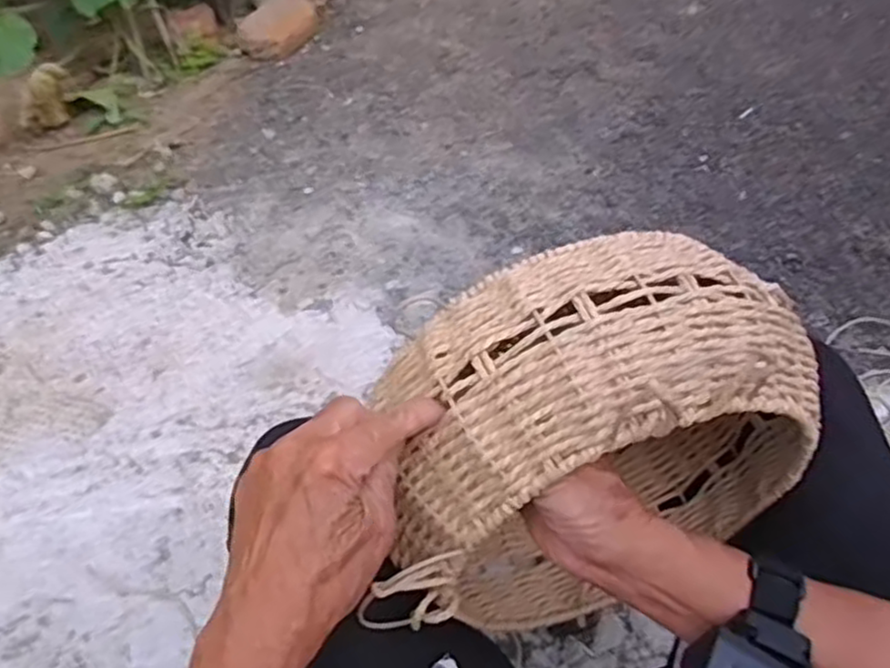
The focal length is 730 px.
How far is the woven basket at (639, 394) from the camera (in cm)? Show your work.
Opposite edges: (369, 400), (819, 400)
True span ≈ 29.8 cm
Span in pixels = 819 - 369 = 450 px
Depth = focal length * true span / span in pixels = 730 * 29.8 / 450 = 48.3 cm
